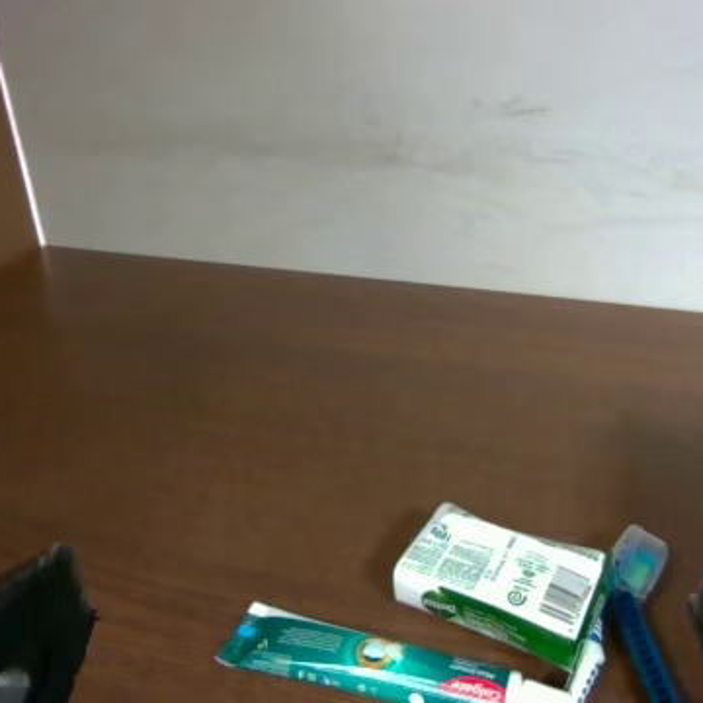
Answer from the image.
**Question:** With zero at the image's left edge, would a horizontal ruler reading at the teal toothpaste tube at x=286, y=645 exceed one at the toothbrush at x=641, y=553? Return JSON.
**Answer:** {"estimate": "no"}

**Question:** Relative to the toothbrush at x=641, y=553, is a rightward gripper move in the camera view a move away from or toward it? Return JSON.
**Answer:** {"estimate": "toward"}

